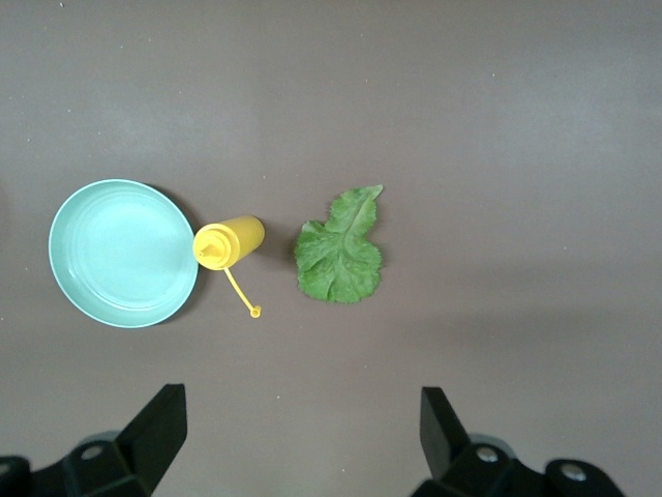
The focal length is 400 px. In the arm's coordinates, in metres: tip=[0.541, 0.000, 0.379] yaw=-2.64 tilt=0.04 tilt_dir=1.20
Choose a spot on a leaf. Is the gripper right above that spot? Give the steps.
Leaf: at (340, 250)
Spot straight below the gripper: (330, 255)
Offset right in the picture ≈ 0.012 m
Offset up in the picture ≈ 0.008 m
Picture right, in the arm's axes = (cos(yaw), sin(yaw)) = (cos(-2.64), sin(-2.64)) = (-0.877, -0.481)
Picture up, in the arm's axes = (-sin(yaw), cos(yaw)) = (0.481, -0.877)
Move = offset right × picture right + offset up × picture up = 0.012 × (-0.877, -0.481) + 0.008 × (0.481, -0.877) = (-0.007, -0.013) m
Goal = tip + move = (0.541, 0.000) + (-0.007, -0.013) = (0.534, -0.013) m
Length of the move = √((-0.007)² + (-0.013)²) = 0.015 m
Lined up (within 0.02 m)? 0.015 < 0.02, so yes
